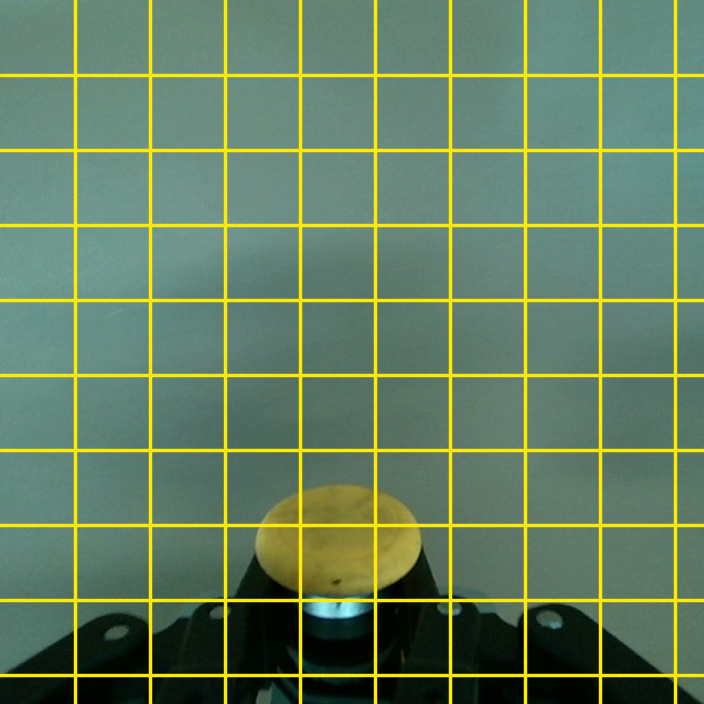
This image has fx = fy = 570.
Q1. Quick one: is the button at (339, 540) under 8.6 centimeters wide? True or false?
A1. true

